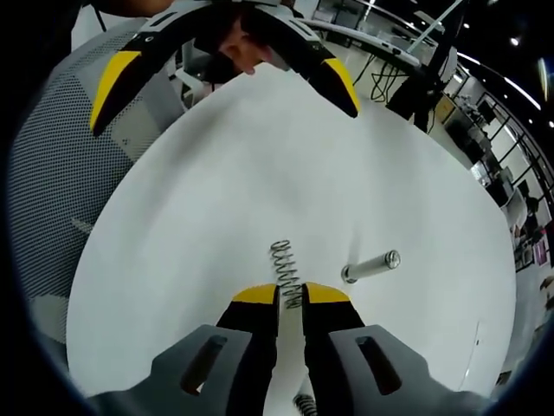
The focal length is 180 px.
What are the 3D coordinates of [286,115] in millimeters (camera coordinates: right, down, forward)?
(4, -127, 238)

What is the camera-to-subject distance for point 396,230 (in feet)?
0.582

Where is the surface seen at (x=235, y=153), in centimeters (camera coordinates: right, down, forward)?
(-5.1, -5.5, 18.4)

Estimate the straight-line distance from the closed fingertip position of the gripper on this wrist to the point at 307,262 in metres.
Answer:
0.028

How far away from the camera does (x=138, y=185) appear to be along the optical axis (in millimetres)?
143

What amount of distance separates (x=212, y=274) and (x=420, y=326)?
21.5 centimetres

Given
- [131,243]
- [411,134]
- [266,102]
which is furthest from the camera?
[411,134]

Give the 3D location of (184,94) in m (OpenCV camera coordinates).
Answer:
(-0.533, -0.601, 0.753)

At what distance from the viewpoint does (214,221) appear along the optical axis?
144mm

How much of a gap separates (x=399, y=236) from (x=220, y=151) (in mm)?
217

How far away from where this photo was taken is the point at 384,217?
0.182 meters

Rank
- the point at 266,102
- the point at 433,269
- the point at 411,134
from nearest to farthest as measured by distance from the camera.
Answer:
the point at 433,269 → the point at 266,102 → the point at 411,134

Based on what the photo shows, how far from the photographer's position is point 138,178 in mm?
147

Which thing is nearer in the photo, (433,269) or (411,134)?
(433,269)

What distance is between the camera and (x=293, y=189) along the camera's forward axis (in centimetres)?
17.5

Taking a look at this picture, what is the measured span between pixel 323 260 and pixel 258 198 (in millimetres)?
78

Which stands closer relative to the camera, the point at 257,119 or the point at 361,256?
the point at 361,256

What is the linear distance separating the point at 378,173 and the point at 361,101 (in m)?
0.221

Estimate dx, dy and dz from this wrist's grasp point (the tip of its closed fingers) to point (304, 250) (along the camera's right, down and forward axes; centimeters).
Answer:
(1.3, -2.5, 2.2)

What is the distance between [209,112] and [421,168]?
0.358 m

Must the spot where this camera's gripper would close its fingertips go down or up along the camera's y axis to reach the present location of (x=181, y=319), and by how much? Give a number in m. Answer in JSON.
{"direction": "down", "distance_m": 0.022}

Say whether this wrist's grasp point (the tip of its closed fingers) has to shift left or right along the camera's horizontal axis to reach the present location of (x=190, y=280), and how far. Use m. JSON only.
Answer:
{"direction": "left", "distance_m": 0.074}

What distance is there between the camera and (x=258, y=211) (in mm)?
157

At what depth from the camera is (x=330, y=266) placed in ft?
0.474

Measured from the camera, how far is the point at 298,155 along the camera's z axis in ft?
0.656

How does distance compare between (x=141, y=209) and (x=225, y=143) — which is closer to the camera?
(x=141, y=209)

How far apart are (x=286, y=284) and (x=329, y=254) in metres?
0.045
